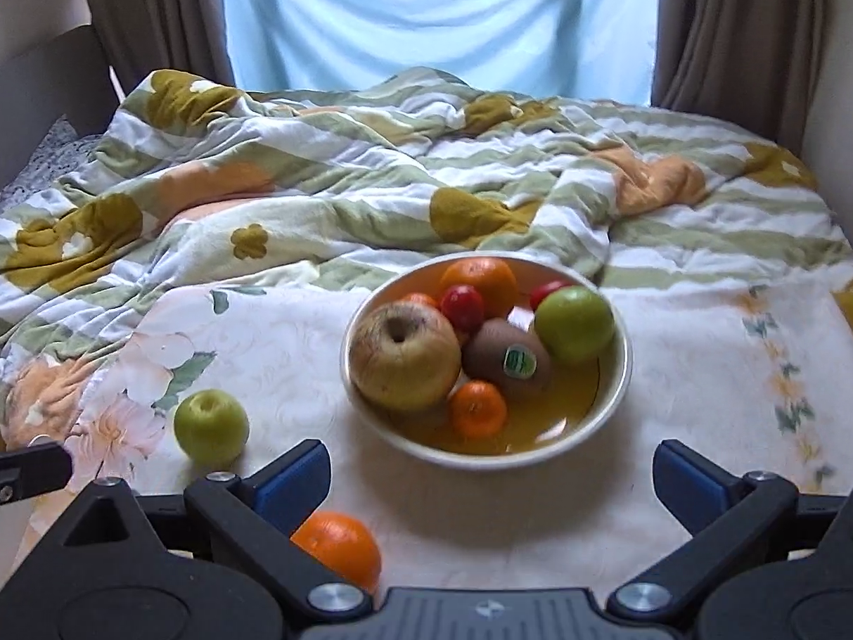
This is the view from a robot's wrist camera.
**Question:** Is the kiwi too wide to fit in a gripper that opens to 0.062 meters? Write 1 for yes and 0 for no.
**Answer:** 0

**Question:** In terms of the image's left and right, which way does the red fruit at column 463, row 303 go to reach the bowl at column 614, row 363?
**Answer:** Right

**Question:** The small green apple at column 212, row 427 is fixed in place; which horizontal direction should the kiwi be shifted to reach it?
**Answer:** Left

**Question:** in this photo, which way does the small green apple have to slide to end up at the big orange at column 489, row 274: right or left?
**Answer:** Right

